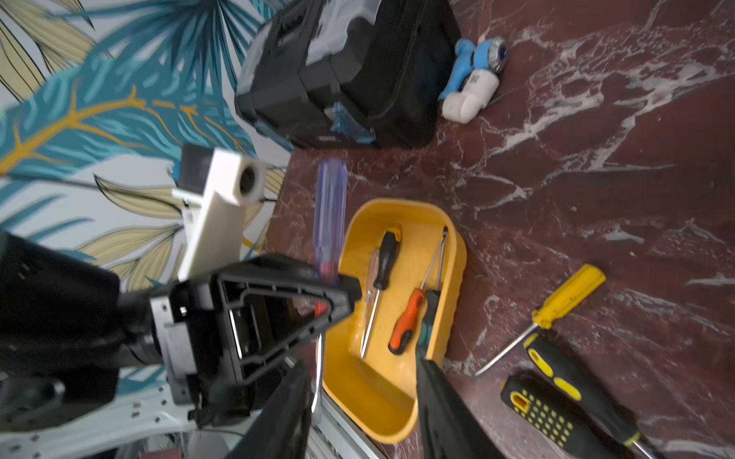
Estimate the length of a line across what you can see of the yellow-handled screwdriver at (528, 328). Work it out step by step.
Actual span: about 15.3 cm
Edge pixels: (474, 375), (598, 269)
Span in the image = sqrt((598 - 474)^2 + (375 - 269)^2) = 163 px
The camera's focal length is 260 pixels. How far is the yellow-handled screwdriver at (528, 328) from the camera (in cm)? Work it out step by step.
Distance = focal length * actual span / span in the image = 260 * 15.3 / 163 = 24.4 cm
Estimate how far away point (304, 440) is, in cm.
8.6
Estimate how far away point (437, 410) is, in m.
0.071
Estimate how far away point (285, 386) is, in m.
0.078
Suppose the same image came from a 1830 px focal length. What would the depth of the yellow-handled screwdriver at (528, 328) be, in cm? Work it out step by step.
Distance = focal length * actual span / span in the image = 1830 * 15.3 / 163 = 171.8 cm
